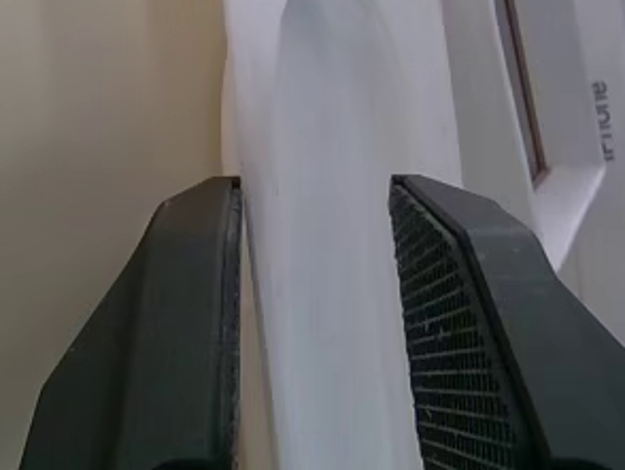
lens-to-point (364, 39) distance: 16 cm.
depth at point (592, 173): 27 cm.
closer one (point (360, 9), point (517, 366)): Point (517, 366).
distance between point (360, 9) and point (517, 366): 10 cm.
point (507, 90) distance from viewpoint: 20 cm.
